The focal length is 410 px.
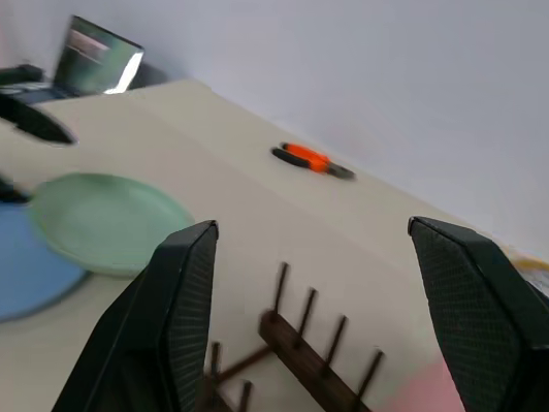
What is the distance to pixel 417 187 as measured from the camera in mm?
665

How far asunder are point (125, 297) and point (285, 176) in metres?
0.603

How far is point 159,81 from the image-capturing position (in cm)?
103.2

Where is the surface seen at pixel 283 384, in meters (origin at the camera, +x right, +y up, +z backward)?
(0.008, -0.163, -0.373)

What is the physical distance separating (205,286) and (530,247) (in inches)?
24.38

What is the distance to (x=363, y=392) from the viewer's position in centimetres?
36.2

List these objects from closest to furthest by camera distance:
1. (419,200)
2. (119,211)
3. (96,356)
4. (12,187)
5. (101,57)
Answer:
(96,356) < (12,187) < (119,211) < (419,200) < (101,57)

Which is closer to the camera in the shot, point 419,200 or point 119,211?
point 119,211

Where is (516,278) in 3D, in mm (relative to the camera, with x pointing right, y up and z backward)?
(42, -13, -71)

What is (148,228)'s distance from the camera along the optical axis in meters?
0.508

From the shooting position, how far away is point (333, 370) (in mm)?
392

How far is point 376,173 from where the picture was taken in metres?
0.709

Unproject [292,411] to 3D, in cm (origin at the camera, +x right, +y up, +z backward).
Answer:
(1.6, -17.8, -35.4)

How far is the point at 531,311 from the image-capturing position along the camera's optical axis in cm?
6.5

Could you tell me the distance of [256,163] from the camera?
2.259 ft

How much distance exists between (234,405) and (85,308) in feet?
0.582

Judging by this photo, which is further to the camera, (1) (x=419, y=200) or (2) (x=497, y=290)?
(1) (x=419, y=200)

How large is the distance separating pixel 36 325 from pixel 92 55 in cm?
86.3

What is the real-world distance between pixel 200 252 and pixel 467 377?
2.24 inches

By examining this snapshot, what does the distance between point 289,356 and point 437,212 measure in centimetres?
38.5

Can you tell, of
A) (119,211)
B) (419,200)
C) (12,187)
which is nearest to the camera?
(12,187)

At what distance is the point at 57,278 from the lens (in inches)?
16.29

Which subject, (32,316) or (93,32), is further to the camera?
(93,32)
